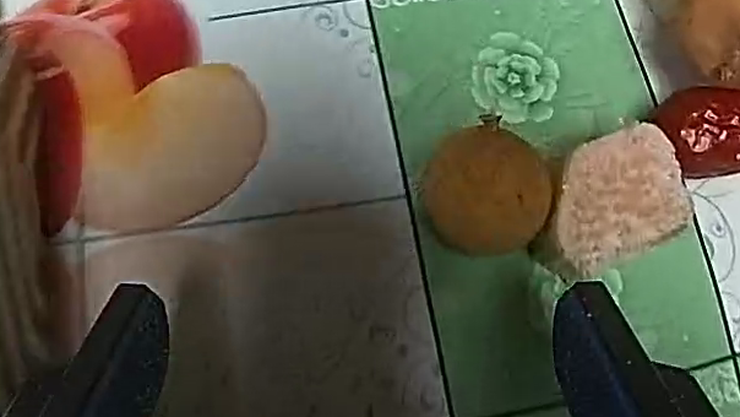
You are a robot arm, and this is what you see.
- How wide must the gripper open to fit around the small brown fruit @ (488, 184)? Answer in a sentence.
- The small brown fruit @ (488, 184) is approximately 24 millimeters in width.
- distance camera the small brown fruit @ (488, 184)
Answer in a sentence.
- Looking through the camera, the small brown fruit @ (488, 184) is about 132 millimeters away.
